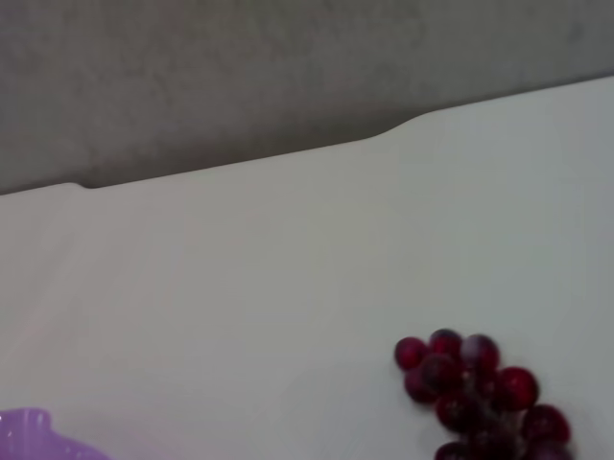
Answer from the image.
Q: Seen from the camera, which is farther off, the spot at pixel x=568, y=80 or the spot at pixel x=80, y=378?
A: the spot at pixel x=568, y=80
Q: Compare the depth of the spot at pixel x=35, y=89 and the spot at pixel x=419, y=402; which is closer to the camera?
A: the spot at pixel x=419, y=402
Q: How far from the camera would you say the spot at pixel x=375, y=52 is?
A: 0.501 m
